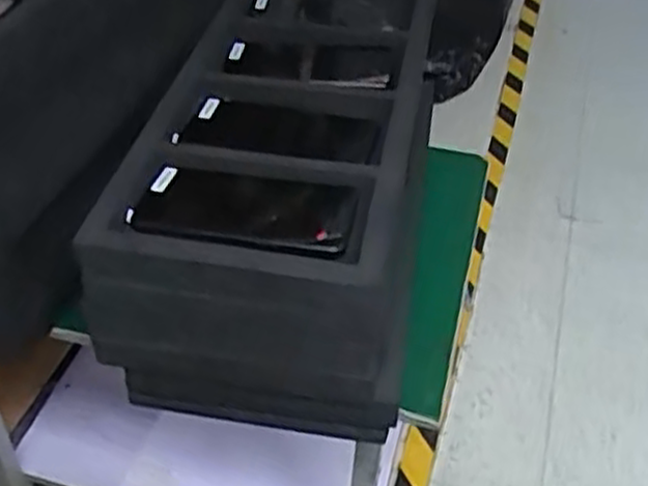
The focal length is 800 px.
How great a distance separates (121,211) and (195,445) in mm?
575

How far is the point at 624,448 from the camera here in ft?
4.08

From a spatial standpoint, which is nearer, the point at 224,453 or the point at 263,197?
the point at 263,197

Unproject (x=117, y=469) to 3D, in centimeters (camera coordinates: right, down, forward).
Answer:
(-27.9, 30.6, 108.1)

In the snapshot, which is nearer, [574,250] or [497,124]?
[574,250]

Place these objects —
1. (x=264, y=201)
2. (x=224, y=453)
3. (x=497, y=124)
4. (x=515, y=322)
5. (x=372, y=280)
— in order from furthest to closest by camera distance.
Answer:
(x=497, y=124) > (x=515, y=322) > (x=224, y=453) > (x=264, y=201) > (x=372, y=280)

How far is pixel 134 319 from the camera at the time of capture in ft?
1.94

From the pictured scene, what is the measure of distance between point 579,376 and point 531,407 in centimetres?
9.9

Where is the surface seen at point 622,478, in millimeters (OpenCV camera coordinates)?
(434, 342, 1215)

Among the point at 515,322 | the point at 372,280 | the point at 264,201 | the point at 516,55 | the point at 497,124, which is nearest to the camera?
the point at 372,280

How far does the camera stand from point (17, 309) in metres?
0.64

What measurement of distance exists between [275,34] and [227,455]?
558 millimetres

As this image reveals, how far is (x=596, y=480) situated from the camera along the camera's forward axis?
121.8cm

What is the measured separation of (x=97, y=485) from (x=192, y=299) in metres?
0.61

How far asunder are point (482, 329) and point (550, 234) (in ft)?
1.00

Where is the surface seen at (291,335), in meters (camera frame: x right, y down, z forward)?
(-0.023, 0.066, 0.578)

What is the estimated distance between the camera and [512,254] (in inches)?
62.03

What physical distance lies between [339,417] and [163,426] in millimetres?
542

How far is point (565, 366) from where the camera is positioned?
1354 millimetres

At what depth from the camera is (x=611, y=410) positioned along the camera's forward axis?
1288 mm

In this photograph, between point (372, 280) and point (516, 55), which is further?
point (516, 55)

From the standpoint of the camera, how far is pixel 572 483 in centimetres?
122.6

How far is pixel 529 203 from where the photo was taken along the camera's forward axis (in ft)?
5.62
